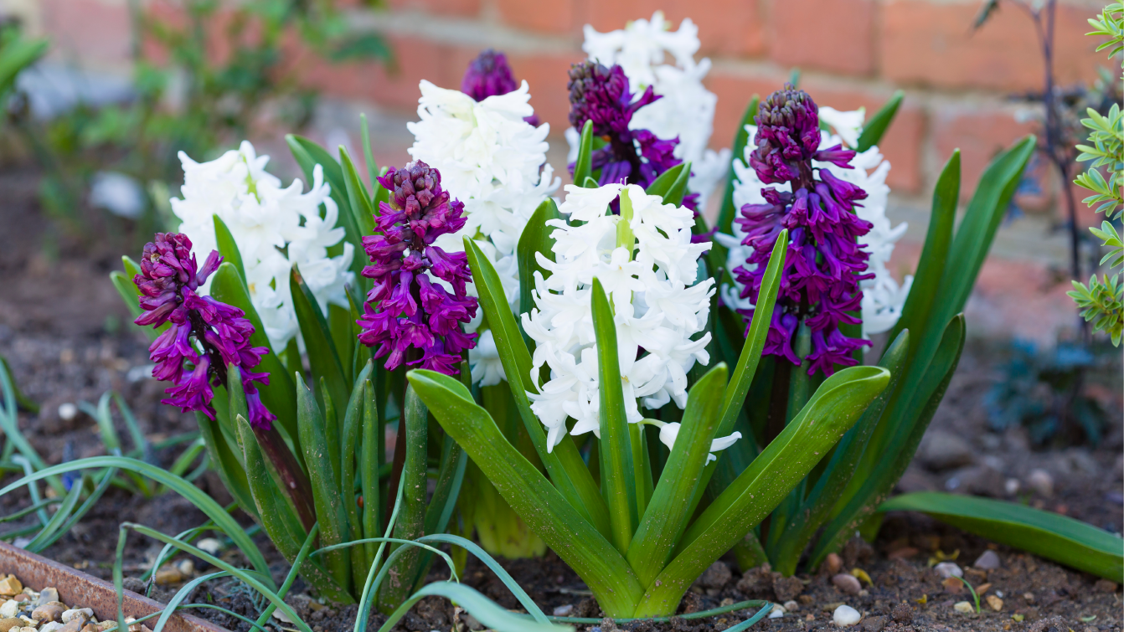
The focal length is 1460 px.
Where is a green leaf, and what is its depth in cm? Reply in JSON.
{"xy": [521, 384], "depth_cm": 69.8}
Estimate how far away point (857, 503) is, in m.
0.80
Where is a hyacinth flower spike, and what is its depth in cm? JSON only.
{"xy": [214, 345], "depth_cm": 69.3}
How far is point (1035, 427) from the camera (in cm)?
104.1
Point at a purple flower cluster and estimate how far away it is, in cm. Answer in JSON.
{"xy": [808, 230], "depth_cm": 71.5}
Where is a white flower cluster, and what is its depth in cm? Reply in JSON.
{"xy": [486, 183], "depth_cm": 71.5}
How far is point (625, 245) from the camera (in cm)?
66.1
